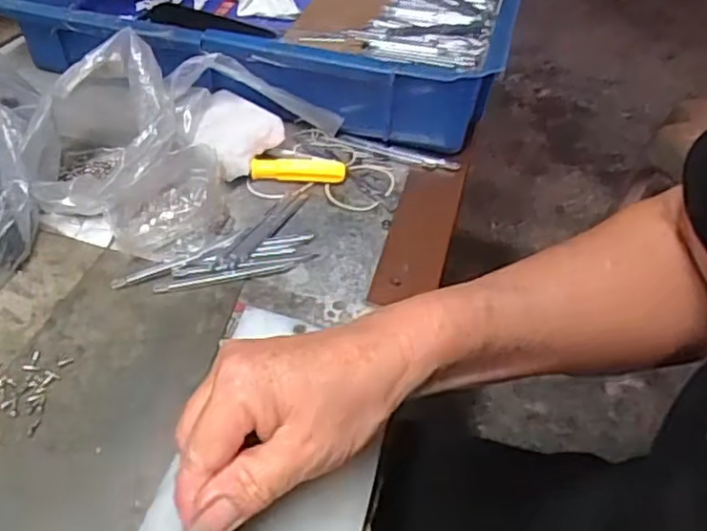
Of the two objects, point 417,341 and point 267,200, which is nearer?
point 417,341

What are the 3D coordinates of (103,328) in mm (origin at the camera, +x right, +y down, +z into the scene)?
(-149, 37, 382)

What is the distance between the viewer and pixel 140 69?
0.420 m

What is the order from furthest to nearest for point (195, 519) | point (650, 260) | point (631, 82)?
1. point (631, 82)
2. point (650, 260)
3. point (195, 519)

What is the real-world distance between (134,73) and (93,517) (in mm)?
272

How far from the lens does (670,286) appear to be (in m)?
0.347

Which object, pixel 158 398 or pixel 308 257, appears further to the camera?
pixel 308 257

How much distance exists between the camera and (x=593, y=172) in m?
1.440

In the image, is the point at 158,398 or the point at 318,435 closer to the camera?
the point at 318,435

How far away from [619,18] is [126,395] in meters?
1.835

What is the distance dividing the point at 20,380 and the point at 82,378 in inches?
1.35

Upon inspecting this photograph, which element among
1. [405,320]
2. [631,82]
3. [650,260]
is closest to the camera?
[405,320]

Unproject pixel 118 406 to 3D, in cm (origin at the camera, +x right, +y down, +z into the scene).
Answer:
(-12.8, 7.6, 35.5)

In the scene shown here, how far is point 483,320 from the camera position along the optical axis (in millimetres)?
318

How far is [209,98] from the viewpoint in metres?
0.502

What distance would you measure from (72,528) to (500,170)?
1.263 m

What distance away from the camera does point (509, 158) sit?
1.471 meters

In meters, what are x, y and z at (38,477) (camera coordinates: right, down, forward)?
(-0.158, 0.105, 0.326)

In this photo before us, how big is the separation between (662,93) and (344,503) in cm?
159.1

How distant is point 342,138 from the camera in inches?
20.29

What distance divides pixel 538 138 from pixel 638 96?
291 mm

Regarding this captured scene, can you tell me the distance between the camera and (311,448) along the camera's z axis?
27.5 cm

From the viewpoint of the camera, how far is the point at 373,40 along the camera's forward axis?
22.87 inches
